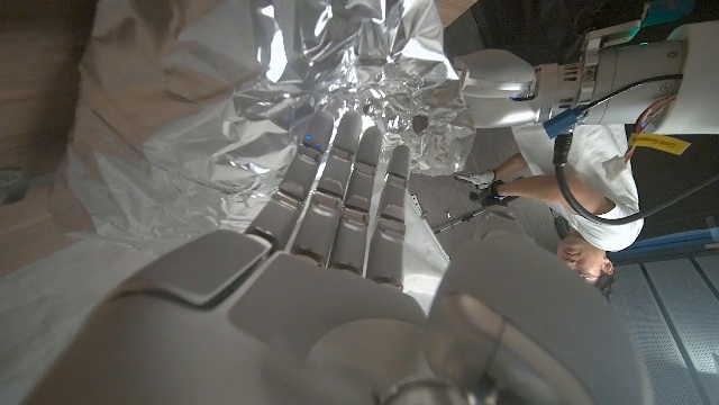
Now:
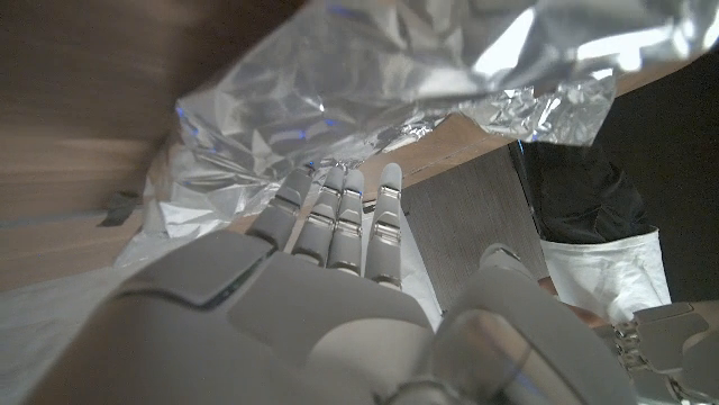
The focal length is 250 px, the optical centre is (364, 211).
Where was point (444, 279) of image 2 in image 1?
[430, 184]
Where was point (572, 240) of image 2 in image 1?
hidden
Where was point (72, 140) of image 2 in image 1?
out of view
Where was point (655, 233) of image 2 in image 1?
hidden
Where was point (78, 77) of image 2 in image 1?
out of view
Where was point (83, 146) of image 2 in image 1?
out of view
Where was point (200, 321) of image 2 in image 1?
on the gripper
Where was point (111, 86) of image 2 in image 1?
out of view
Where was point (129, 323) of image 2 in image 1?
on the gripper
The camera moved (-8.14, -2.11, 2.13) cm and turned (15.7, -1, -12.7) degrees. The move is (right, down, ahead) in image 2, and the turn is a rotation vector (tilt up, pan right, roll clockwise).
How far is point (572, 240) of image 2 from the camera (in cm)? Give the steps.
Same point in image 1: hidden, so can't triangulate
Depth ≈ 86.1 cm
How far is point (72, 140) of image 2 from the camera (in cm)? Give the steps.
Same point in image 1: out of view, so can't triangulate
Depth ≈ 9.7 cm
